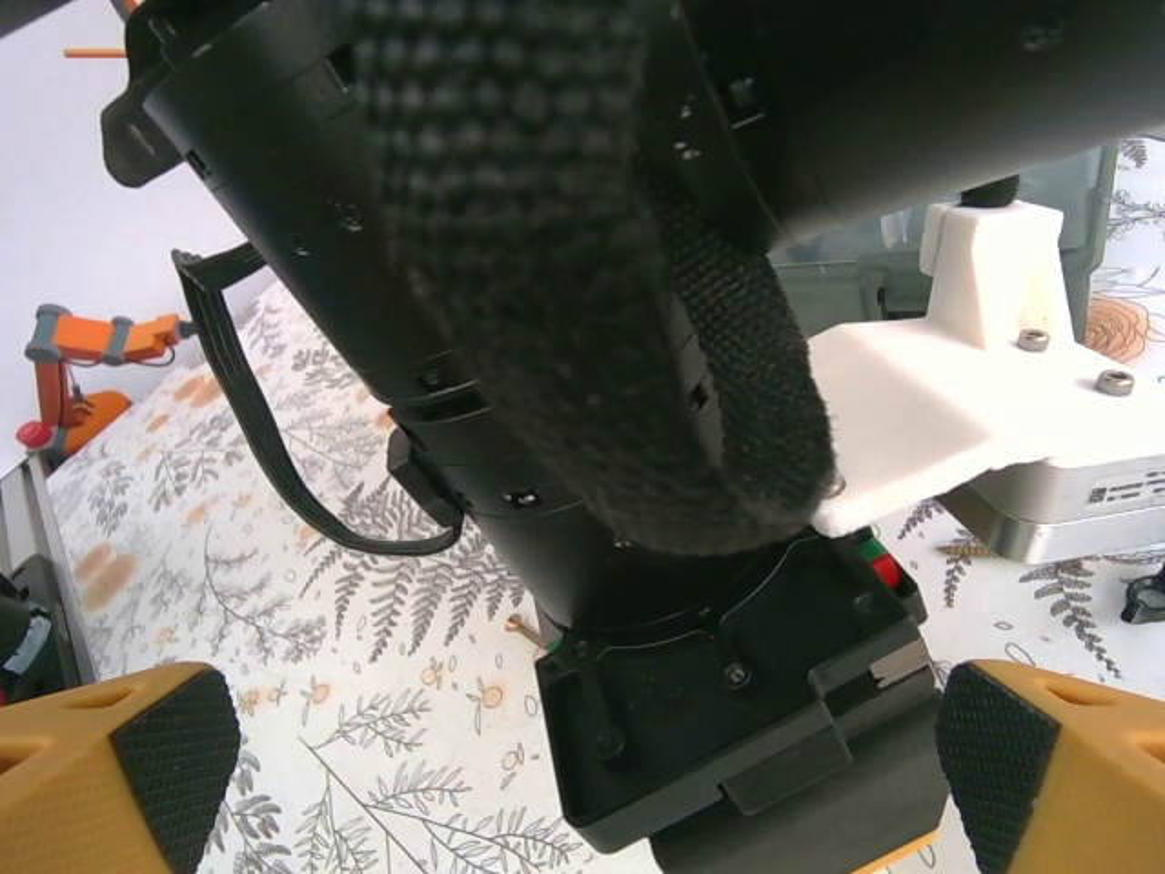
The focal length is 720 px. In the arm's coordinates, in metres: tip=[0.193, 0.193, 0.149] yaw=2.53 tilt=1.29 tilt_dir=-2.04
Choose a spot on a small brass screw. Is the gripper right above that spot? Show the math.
Small brass screw: pixel (523, 629)
Where the gripper would land: (653, 760)
Gap right in the picture ≈ -0.089 m
Gap up in the picture ≈ 0.104 m
Picture right, in the arm's axes = (cos(yaw), sin(yaw)) = (cos(2.53), sin(2.53)) = (-0.819, 0.574)
Picture up, in the arm's axes = (-sin(yaw), cos(yaw)) = (-0.574, -0.819)
Move = gap right × picture right + gap up × picture up = -0.089 × (-0.819, 0.574) + 0.104 × (-0.574, -0.819) = (0.013, -0.136) m
Goal = tip + move = (0.193, 0.193) + (0.013, -0.136) = (0.206, 0.057) m
Length of the move = √(0.013² + (-0.136)²) = 0.137 m
Lined up (within 0.02 m)? 0.137 ≥ 0.02, so no
